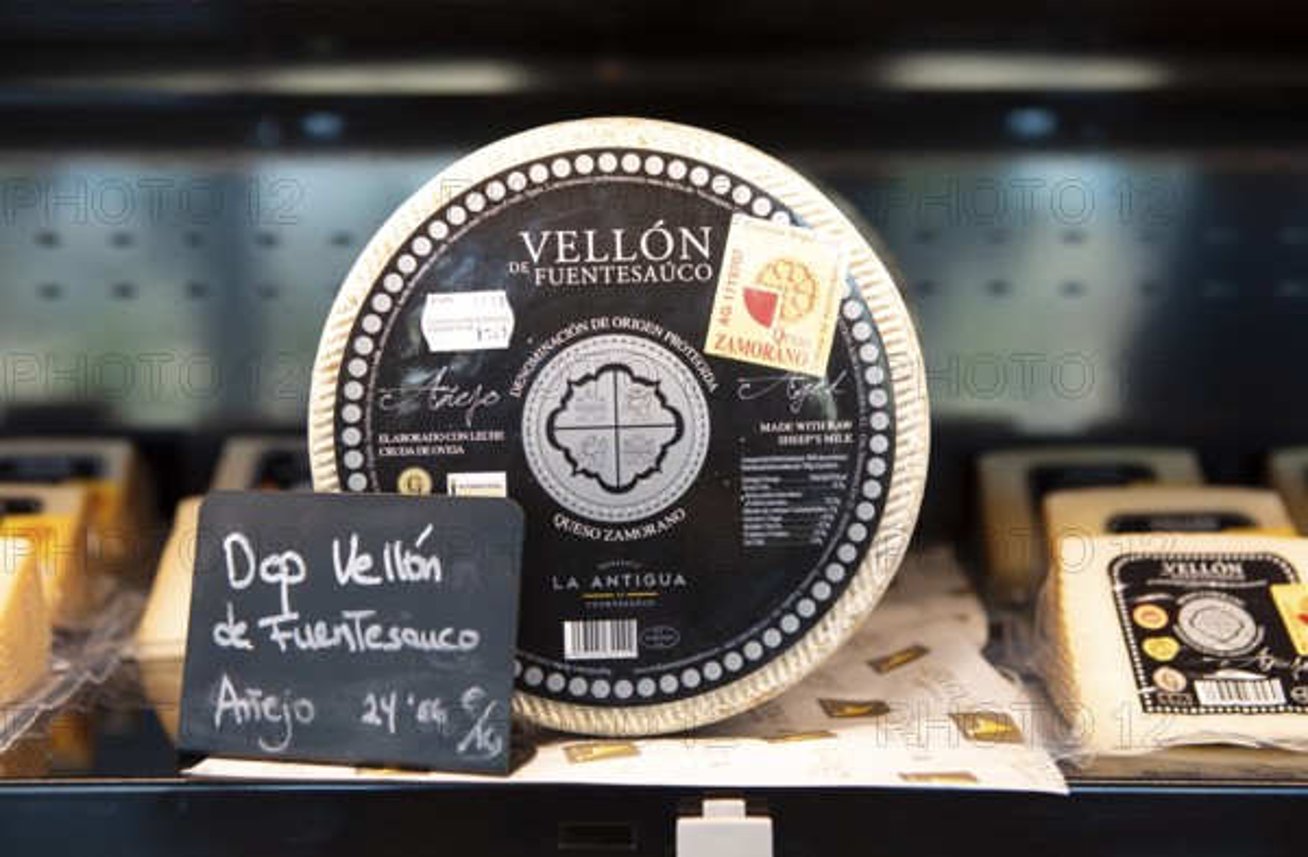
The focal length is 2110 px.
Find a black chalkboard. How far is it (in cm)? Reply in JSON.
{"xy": [354, 629], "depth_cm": 69.0}
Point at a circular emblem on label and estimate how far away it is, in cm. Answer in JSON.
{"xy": [615, 428], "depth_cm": 71.6}
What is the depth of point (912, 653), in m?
0.79
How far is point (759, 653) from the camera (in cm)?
71.5
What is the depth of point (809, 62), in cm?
85.9
